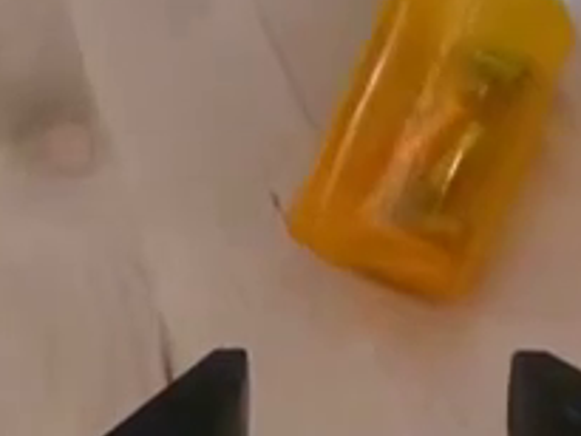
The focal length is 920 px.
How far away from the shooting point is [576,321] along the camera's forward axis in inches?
7.36

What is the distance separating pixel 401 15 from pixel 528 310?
6.6 cm

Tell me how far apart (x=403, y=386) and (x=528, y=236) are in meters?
0.043

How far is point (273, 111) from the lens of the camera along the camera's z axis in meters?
0.226

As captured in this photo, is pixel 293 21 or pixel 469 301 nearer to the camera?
pixel 469 301

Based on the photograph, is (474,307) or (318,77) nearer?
(474,307)

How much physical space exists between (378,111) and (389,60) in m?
0.011

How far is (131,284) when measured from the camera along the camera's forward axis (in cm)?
21.3

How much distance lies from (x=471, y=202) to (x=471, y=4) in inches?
1.53

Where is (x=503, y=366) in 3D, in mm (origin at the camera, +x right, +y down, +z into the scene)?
(43, 30, 186)

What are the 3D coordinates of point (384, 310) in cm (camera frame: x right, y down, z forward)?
(2.0, 2.0, 19.7)

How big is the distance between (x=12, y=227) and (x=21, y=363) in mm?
36

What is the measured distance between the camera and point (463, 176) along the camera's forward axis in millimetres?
181

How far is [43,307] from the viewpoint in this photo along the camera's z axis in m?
0.215

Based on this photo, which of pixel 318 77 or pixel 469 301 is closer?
pixel 469 301

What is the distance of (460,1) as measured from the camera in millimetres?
180

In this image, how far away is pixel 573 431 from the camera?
83 millimetres

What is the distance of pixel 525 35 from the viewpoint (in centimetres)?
18.1

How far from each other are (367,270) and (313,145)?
4.0 cm

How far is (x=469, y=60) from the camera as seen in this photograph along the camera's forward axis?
0.584 feet

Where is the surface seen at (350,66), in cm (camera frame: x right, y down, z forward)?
(1.5, -3.7, 22.7)
